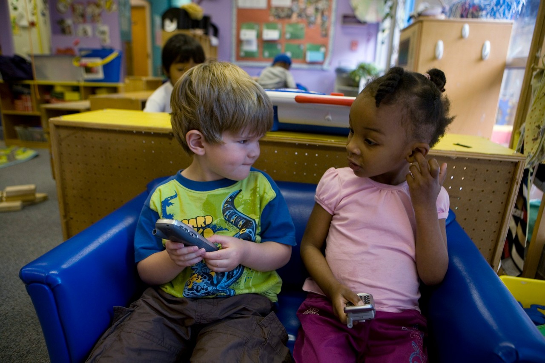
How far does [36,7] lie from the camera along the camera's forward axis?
5.11 m

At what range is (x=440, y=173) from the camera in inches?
33.3

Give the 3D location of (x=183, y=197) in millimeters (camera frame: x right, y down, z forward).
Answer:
(-238, 42, 950)

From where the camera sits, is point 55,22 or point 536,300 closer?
point 536,300

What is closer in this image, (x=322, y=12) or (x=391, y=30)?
(x=391, y=30)

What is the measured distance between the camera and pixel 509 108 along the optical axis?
275 cm

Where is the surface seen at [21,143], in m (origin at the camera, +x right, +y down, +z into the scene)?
(-3.38, -0.51, 4.78)

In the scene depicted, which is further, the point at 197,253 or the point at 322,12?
the point at 322,12

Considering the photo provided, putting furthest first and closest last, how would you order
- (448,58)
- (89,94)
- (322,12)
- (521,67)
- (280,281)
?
(322,12), (89,94), (448,58), (521,67), (280,281)

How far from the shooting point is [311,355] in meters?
0.82

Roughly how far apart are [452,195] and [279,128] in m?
0.65

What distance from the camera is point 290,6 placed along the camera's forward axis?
611 cm

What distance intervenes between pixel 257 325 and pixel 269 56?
608cm

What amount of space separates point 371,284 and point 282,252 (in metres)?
0.24

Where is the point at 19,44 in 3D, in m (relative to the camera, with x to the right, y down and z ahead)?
(-3.66, -1.99, 5.15)

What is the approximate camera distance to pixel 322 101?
1114mm

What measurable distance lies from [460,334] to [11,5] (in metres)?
6.26

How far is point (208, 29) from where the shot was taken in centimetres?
551

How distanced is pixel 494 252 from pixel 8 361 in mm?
1742

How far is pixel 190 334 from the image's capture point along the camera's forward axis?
896 millimetres

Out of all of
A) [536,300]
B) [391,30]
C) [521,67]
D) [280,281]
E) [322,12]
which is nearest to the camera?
[280,281]

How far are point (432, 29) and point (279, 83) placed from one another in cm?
146

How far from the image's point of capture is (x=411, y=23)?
297 cm
